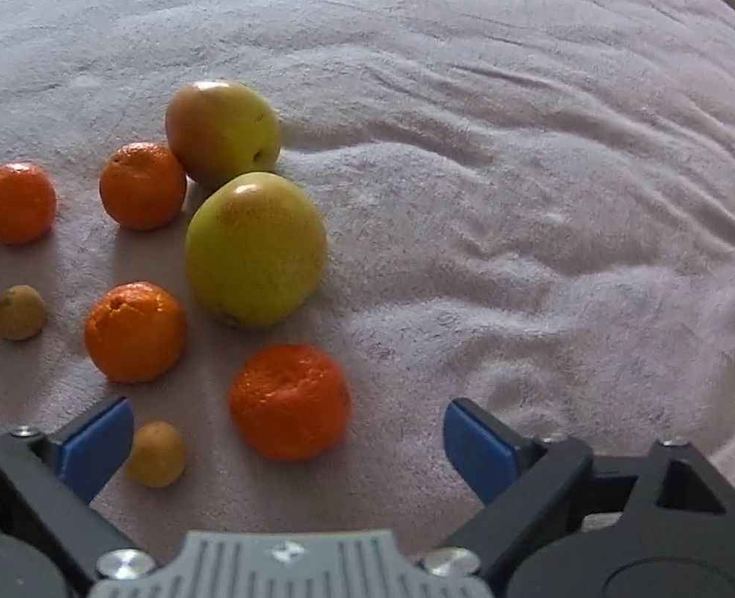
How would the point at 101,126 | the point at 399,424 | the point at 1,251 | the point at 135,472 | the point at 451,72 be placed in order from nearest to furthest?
1. the point at 135,472
2. the point at 399,424
3. the point at 1,251
4. the point at 101,126
5. the point at 451,72

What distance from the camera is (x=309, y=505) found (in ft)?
0.671

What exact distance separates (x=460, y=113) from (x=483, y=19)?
0.497ft

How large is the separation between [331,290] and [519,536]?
20.2 centimetres

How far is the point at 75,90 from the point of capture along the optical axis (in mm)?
347

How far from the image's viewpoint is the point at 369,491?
0.688 feet

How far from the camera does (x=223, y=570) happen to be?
0.055 meters

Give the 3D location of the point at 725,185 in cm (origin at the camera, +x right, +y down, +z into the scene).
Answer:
(26.5, -7.7, 33.8)

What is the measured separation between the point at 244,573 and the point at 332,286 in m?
0.212

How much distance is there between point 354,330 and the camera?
25.2 centimetres

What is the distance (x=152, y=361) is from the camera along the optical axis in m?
0.216

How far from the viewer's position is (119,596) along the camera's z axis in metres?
0.048

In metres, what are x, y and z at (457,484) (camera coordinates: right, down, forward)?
(0.037, 0.074, 0.214)

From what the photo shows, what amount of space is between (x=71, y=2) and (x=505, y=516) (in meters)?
0.575

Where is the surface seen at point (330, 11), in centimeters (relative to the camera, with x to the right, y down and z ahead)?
(-2.5, -23.6, 41.5)

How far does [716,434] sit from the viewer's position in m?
0.233

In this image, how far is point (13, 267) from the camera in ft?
0.839

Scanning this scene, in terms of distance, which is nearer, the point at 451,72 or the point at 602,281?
the point at 602,281

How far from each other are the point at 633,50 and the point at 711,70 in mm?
102

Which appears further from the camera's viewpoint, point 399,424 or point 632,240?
point 632,240

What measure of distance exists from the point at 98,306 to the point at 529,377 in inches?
7.52

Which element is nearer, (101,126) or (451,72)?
(101,126)

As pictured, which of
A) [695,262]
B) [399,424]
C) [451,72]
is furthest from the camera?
[451,72]
